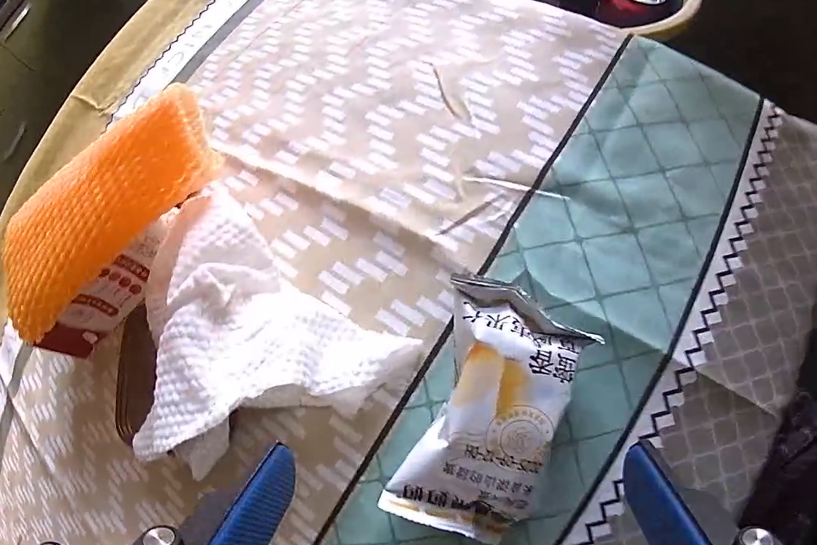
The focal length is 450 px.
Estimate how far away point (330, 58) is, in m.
0.228
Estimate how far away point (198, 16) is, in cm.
27.1
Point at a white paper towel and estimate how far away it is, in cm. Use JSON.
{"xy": [236, 335], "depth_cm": 15.9}
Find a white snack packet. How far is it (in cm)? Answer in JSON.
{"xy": [472, 477], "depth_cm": 14.2}
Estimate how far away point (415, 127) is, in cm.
20.6
